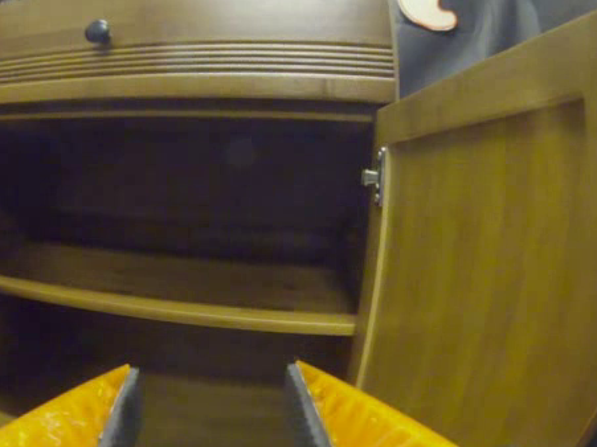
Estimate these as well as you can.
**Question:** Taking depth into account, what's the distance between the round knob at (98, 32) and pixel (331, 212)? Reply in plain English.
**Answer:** As the crow flies, the round knob at (98, 32) to pixel (331, 212) is 50.2 centimeters.

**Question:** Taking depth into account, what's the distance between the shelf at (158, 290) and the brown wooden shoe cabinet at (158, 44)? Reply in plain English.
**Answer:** As the crow flies, the shelf at (158, 290) to the brown wooden shoe cabinet at (158, 44) is 31.0 centimeters.

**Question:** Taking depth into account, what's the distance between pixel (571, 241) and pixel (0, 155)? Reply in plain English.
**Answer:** As the crow flies, pixel (571, 241) to pixel (0, 155) is 69.5 centimeters.

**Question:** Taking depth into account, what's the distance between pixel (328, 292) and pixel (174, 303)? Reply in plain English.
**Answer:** As the crow flies, pixel (328, 292) to pixel (174, 303) is 19.7 centimeters.

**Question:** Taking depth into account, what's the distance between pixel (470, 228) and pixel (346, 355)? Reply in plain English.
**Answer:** As the crow flies, pixel (470, 228) to pixel (346, 355) is 30.5 centimeters.

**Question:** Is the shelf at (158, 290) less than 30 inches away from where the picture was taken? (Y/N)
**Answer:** Y

